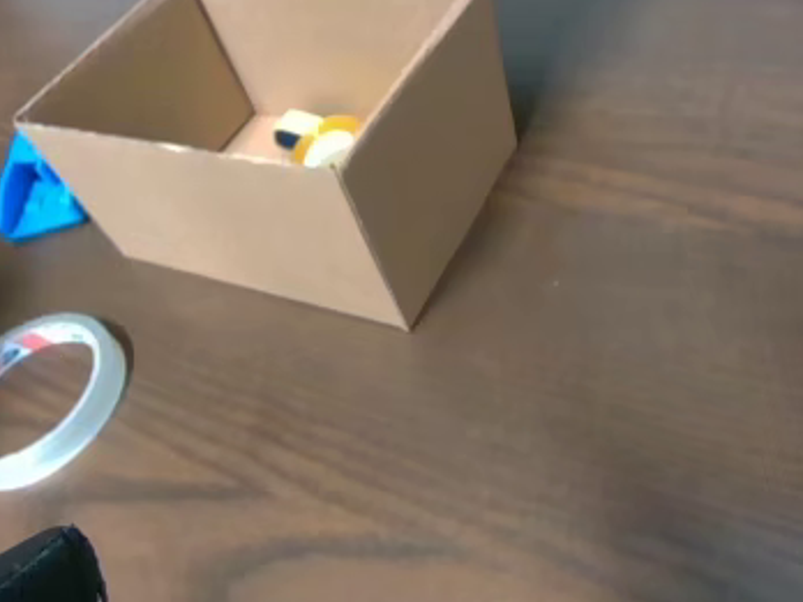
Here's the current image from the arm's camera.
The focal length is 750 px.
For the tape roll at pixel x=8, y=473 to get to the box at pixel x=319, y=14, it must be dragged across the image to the right.
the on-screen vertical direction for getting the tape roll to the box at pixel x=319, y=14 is up
